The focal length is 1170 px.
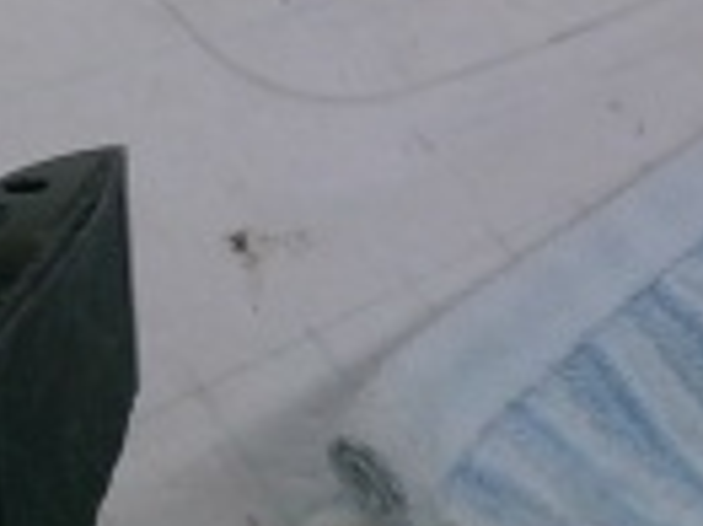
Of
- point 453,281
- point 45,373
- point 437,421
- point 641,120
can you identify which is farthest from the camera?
point 641,120

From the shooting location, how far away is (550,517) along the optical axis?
160mm

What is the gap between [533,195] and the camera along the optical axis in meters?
0.202

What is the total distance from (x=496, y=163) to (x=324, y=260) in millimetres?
42

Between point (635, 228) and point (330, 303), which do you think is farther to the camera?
point (635, 228)

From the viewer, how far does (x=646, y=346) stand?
186 mm

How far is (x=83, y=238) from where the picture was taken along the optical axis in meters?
0.088

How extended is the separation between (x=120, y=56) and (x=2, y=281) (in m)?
0.120

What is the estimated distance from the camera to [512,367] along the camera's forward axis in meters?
0.175

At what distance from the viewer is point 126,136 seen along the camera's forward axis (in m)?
0.183

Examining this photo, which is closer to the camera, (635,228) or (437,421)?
(437,421)

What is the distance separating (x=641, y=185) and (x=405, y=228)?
0.049 metres

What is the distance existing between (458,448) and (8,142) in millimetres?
81

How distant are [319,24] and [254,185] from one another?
4.2cm

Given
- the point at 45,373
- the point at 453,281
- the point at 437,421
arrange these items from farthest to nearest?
1. the point at 453,281
2. the point at 437,421
3. the point at 45,373

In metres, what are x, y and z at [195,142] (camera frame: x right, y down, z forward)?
(-0.025, -0.020, 0.186)

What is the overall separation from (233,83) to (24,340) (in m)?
0.126

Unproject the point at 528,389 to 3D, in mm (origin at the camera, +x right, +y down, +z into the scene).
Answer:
(26, 18, 174)

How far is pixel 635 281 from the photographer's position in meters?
0.194

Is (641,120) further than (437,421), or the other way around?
(641,120)

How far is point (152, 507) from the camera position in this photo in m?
0.149

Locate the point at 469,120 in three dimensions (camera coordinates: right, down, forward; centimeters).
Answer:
(2.1, -2.6, 20.8)

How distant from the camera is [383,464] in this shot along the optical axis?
0.149 meters
